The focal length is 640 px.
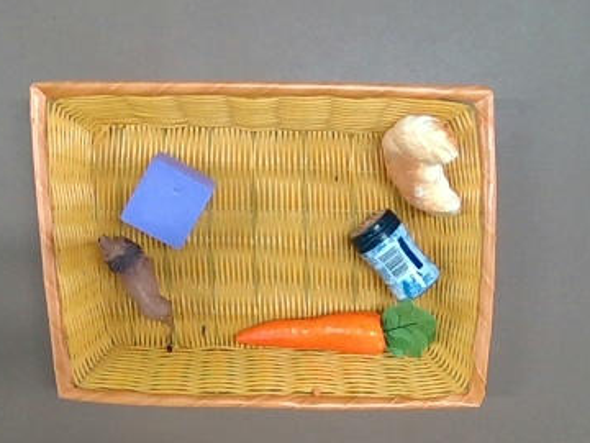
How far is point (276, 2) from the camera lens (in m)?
0.594

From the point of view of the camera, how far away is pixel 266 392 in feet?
1.887

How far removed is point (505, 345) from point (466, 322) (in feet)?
0.259

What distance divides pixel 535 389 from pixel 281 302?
0.897 ft

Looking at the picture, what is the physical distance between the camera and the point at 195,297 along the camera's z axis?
617 mm

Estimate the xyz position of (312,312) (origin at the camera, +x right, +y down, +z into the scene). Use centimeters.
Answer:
(1.6, 9.0, 62.3)

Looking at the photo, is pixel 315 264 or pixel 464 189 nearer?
pixel 464 189

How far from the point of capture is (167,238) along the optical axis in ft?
1.811

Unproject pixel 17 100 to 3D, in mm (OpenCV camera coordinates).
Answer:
(-263, -114, 597)

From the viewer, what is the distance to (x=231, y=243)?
613 millimetres

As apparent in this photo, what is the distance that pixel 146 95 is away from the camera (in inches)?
21.17

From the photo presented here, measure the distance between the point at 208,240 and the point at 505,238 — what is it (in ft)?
0.944

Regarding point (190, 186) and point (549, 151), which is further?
point (549, 151)

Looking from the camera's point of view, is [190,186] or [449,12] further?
[449,12]

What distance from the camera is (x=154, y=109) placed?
56.2 cm

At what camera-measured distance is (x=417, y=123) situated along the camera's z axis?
538 mm

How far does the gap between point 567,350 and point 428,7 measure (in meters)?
0.360

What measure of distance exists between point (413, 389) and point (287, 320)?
0.135 metres

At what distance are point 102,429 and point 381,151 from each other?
0.395 metres

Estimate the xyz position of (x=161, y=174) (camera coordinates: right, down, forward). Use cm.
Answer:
(-11.4, -3.9, 54.1)

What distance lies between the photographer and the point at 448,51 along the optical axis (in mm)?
604
